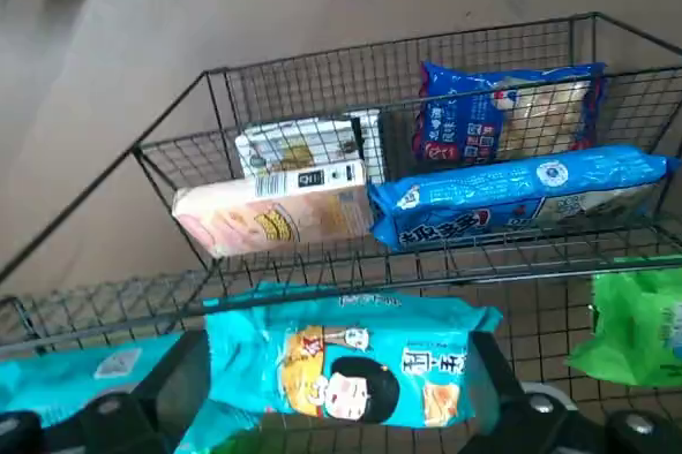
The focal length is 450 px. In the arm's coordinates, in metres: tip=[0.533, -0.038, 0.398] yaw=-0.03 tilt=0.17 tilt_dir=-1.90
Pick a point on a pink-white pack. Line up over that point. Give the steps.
Pink-white pack: at (272, 218)
Going straight down, the gripper lands at: (348, 299)
Error right in the picture ≈ -0.078 m
Error up in the picture ≈ -0.034 m (as if seen from straight overhead; perspective puts the point's pixel above the landing spot)
Picture right, in the arm's axes = (cos(yaw), sin(yaw)) = (cos(-0.03), sin(-0.03)) = (1.000, -0.030)
Picture up, in the arm's axes = (-sin(yaw), cos(yaw)) = (0.030, 1.000)
Move = error right × picture right + error up × picture up = -0.078 × (1.000, -0.030) + (-0.034) × (0.030, 1.000) = (-0.079, -0.032) m
Goal = tip + move = (0.533, -0.038) + (-0.079, -0.032) = (0.454, -0.070) m
Distance to move = √((-0.079)² + (-0.032)²) = 0.085 m
Lined up to begin with (within 0.02 m)? 0.085 ≥ 0.02, so no
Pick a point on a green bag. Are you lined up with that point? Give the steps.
Green bag: at (659, 333)
Going straight down, the gripper lands at: (348, 299)
Error right in the picture ≈ 0.113 m
Error up in the picture ≈ -0.002 m
Picture right, in the arm's axes = (cos(yaw), sin(yaw)) = (cos(-0.03), sin(-0.03)) = (1.000, -0.030)
Picture up, in the arm's axes = (-sin(yaw), cos(yaw)) = (0.030, 1.000)
Move = error right × picture right + error up × picture up = 0.113 × (1.000, -0.030) + (-0.002) × (0.030, 1.000) = (0.113, -0.005) m
Goal = tip + move = (0.533, -0.038) + (0.113, -0.005) = (0.646, -0.043) m
Distance to move = √(0.113² + (-0.005)²) = 0.113 m
Lined up (within 0.02 m)? 0.113 ≥ 0.02, so no
